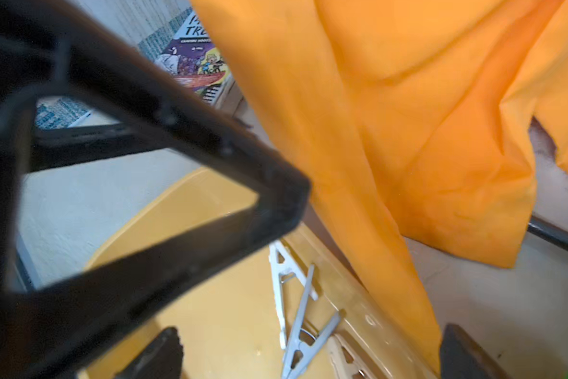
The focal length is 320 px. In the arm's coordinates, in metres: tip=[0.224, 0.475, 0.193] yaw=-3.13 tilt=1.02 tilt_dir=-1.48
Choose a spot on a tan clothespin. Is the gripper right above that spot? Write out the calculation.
Tan clothespin: at (351, 368)
Spot straight below the gripper: (337, 368)
Offset right in the picture ~ 0.010 m
Offset up in the picture ~ 0.000 m
Picture right, in the arm's axes = (cos(yaw), sin(yaw)) = (cos(-3.13), sin(-3.13)) = (-1.000, -0.012)
Picture up, in the arm's axes = (-sin(yaw), cos(yaw)) = (0.012, -1.000)
Move = offset right * picture right + offset up * picture up = 0.010 * (-1.000, -0.012) + 0.000 * (0.012, -1.000) = (-0.010, 0.000) m
Target = tip + move = (0.224, 0.475) + (-0.010, 0.000) = (0.214, 0.475) m
Length of the move = sqrt((-0.010)**2 + 0.000**2) = 0.010 m
Lined up (within 0.02 m)? 0.010 < 0.02, so yes
